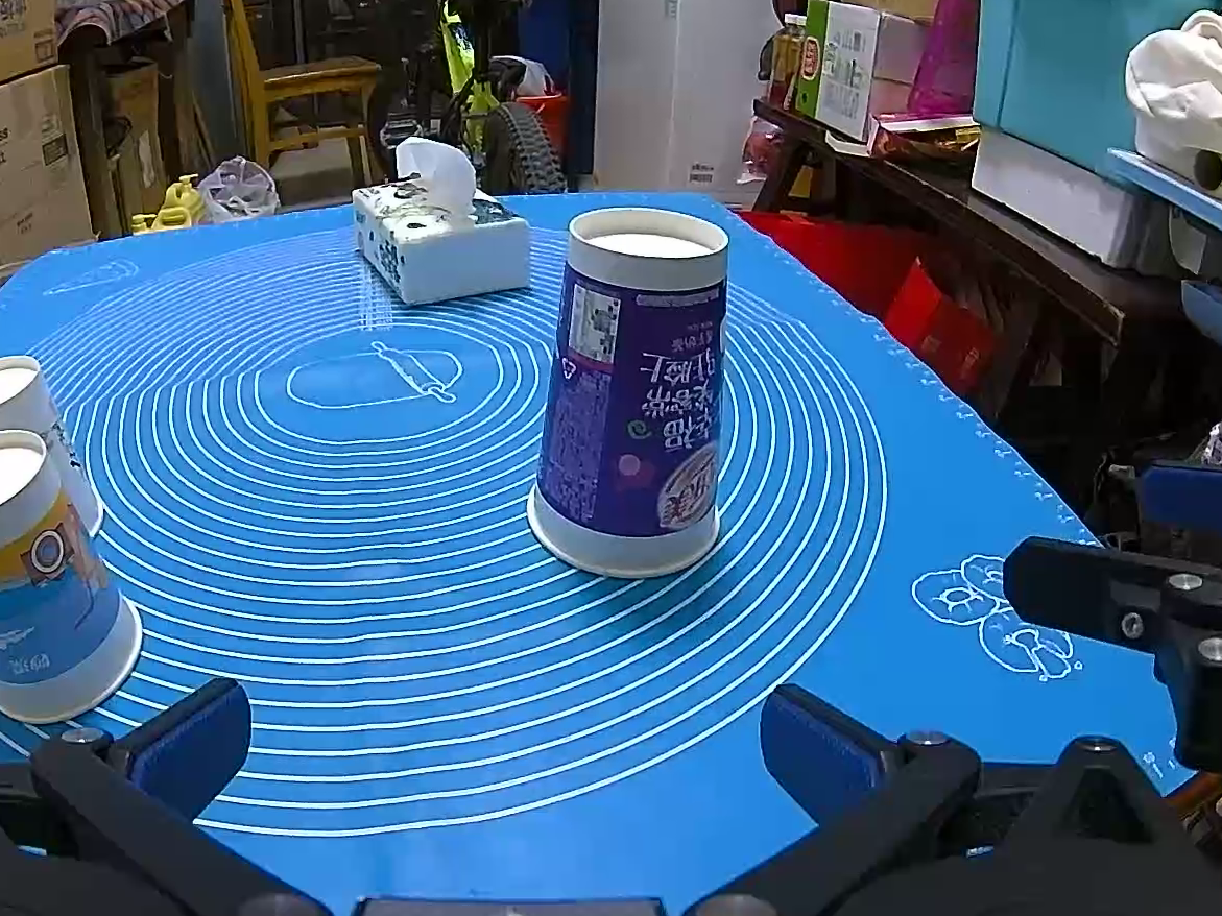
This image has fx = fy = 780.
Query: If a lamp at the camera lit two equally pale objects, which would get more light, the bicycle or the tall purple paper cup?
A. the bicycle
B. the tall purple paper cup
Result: B
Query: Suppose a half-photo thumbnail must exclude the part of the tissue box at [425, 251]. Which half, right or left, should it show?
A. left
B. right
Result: B
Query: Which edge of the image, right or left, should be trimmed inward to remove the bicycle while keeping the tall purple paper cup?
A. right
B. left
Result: B
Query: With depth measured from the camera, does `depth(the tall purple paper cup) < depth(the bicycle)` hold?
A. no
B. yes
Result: B
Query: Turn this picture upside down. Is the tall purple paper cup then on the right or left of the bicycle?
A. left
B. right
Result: A
